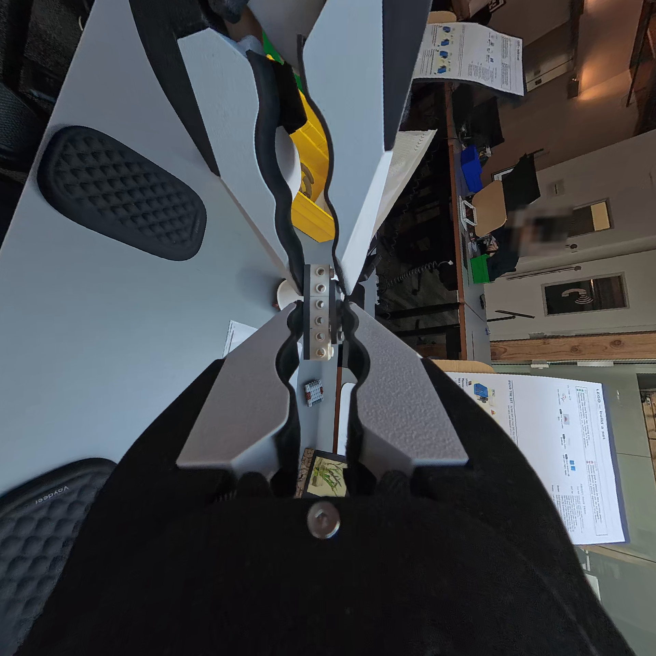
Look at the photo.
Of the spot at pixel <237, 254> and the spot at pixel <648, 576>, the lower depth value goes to the spot at pixel <237, 254>.
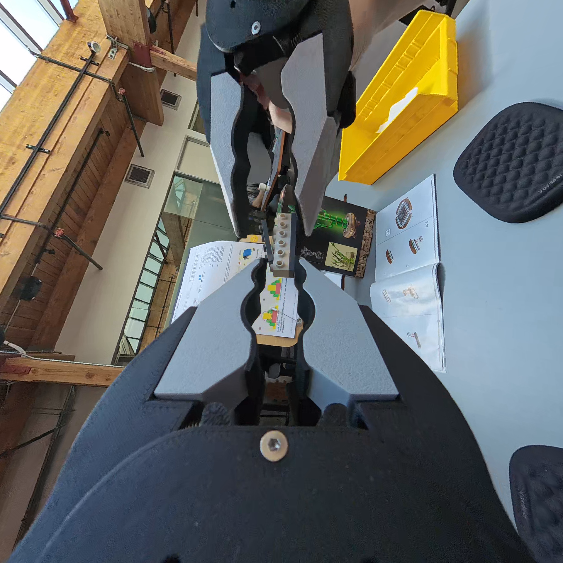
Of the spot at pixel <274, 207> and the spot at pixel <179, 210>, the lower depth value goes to the spot at pixel <274, 207>.
